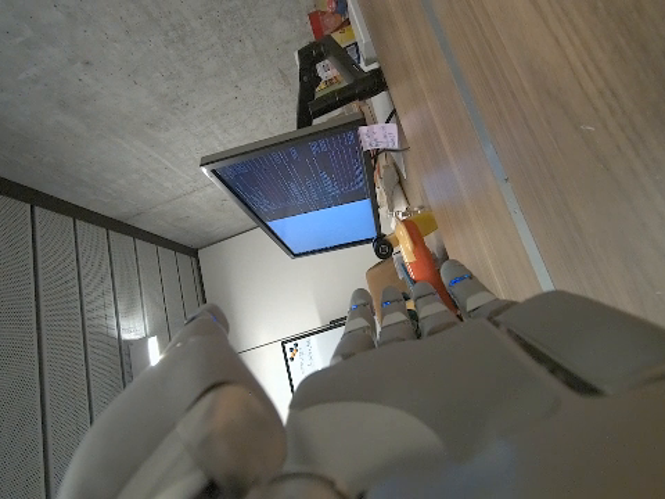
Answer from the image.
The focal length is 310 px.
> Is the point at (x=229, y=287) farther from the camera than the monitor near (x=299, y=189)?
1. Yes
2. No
1
